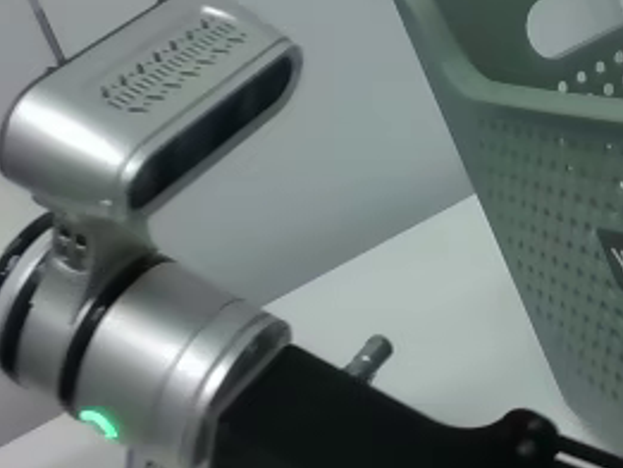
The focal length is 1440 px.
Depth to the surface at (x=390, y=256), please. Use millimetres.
871

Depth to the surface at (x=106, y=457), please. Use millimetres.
757

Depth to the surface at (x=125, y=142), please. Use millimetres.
431

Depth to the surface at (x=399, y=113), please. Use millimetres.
924

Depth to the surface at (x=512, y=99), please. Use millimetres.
443

